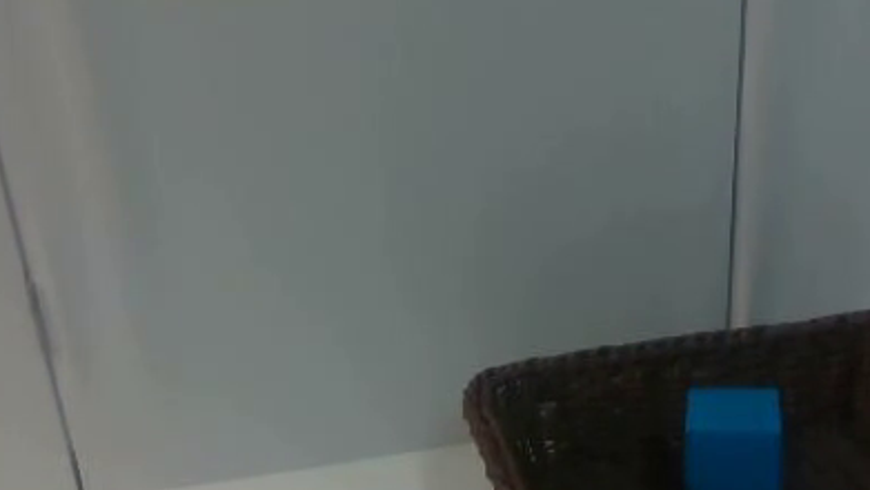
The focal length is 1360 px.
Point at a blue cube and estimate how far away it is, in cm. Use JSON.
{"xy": [730, 422], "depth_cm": 71.0}
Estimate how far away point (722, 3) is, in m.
0.730
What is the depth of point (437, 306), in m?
0.784
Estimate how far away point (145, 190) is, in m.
0.711
